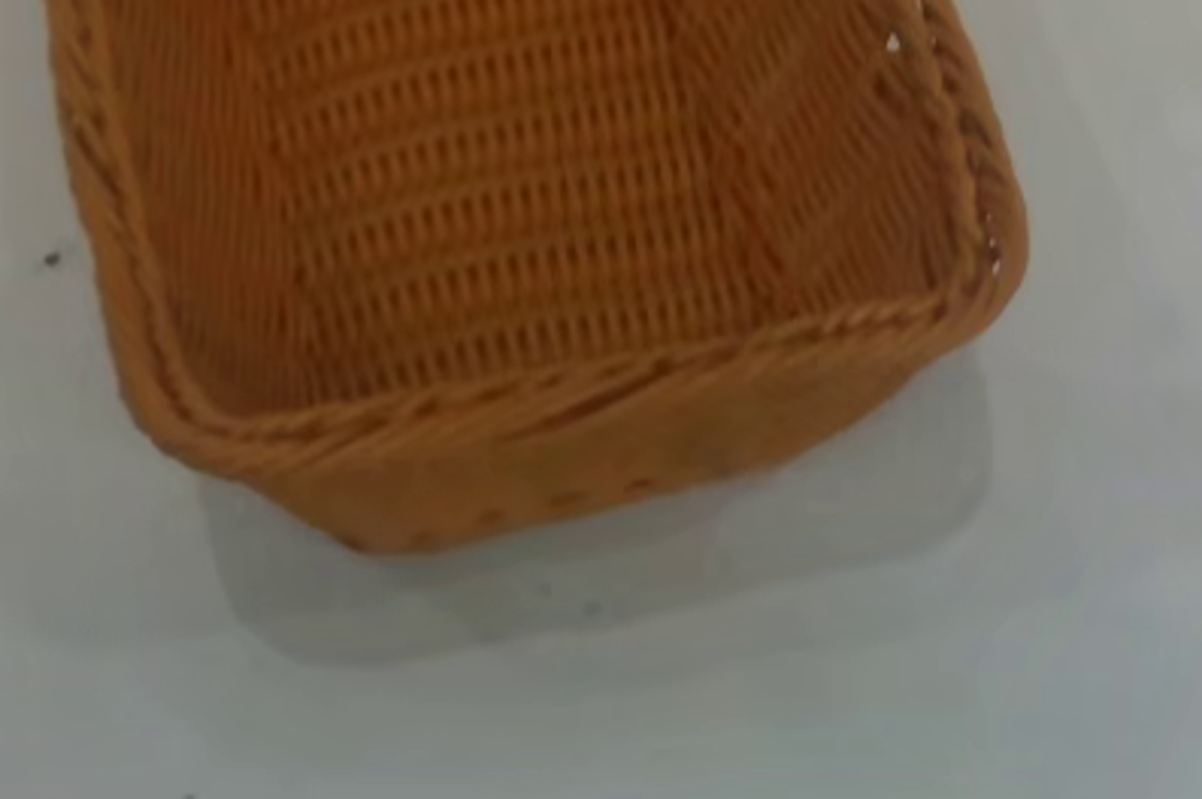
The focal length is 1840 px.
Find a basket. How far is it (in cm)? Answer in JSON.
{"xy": [507, 213], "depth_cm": 51.2}
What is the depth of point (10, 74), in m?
0.55
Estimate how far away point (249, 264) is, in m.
0.48
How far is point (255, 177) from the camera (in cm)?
50.0
